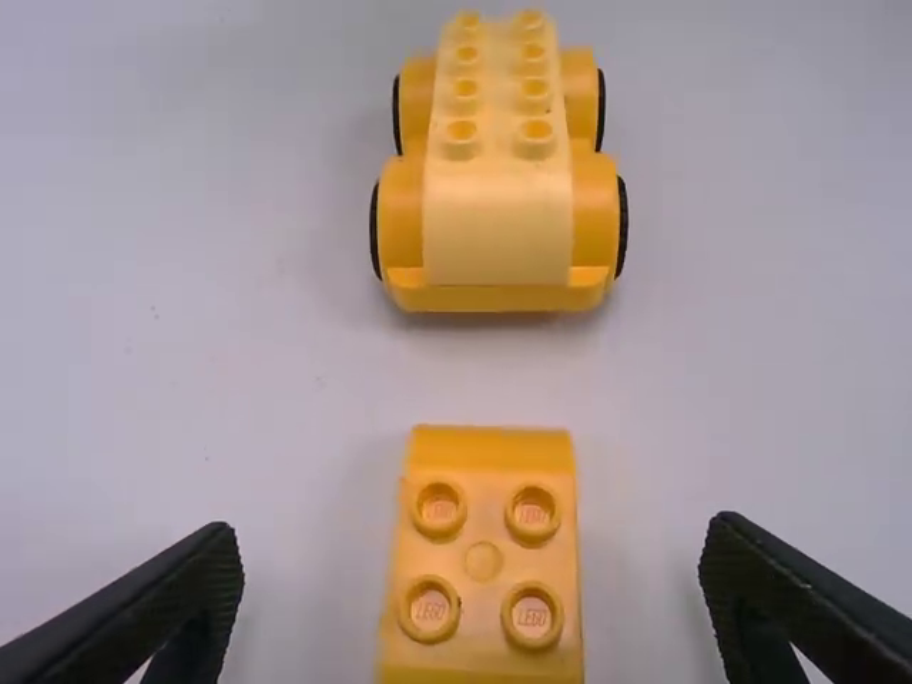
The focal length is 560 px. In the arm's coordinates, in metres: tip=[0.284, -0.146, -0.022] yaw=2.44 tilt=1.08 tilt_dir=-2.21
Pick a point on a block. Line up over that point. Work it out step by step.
Block: at (482, 584)
Spot straight below the gripper: (471, 549)
Gap right in the image ≈ 0.002 m
Gap up in the image ≈ -0.006 m
Image right, in the arm's axes = (cos(yaw), sin(yaw)) = (cos(2.44), sin(2.44)) = (-0.764, 0.645)
Image up, in the arm's axes = (-sin(yaw), cos(yaw)) = (-0.645, -0.764)
Move = gap right * image right + gap up * image up = 0.002 * (-0.764, 0.645) + (-0.006) * (-0.645, -0.764) = (0.002, 0.006) m
New position = tip + move = (0.284, -0.146) + (0.002, 0.006) = (0.286, -0.140) m
Length of the move = sqrt(0.002^2 + 0.006^2) = 0.006 m
Lined up before moving (within 0.02 m)? 0.006 < 0.02, so yes
